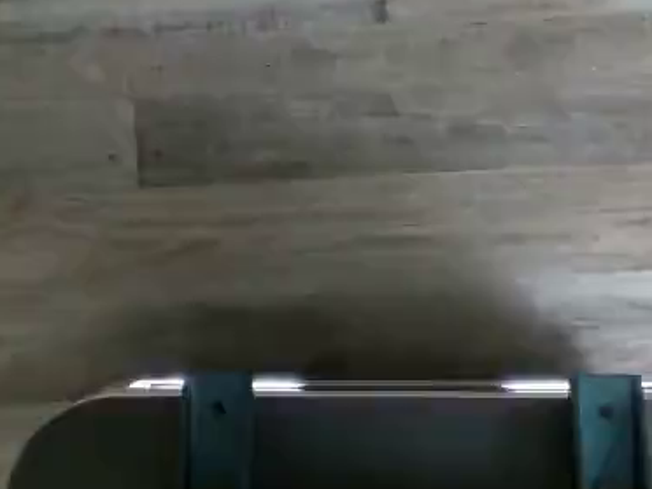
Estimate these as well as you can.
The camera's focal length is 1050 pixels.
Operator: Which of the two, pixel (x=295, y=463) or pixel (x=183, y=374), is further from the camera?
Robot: pixel (x=183, y=374)
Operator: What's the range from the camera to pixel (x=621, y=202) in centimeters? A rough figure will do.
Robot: 98
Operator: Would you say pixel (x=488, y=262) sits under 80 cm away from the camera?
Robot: Nope
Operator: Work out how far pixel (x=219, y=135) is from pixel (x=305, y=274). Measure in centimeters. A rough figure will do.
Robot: 15
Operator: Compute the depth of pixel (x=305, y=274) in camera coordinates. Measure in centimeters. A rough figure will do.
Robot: 98
